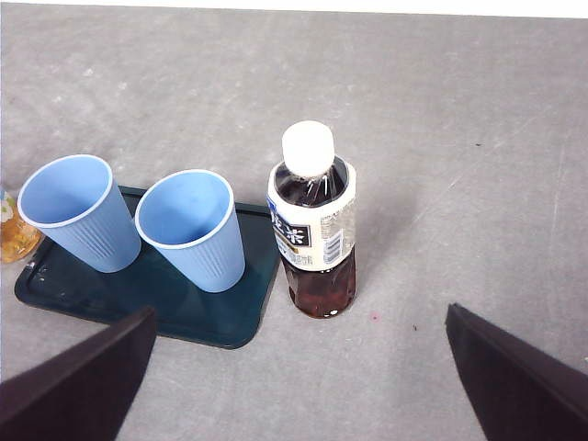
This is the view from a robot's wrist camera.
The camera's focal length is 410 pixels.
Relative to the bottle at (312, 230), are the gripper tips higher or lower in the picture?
Lower
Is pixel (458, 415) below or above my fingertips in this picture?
Below
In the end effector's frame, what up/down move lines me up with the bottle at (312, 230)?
3.2 centimetres down
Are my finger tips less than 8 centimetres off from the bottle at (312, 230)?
No
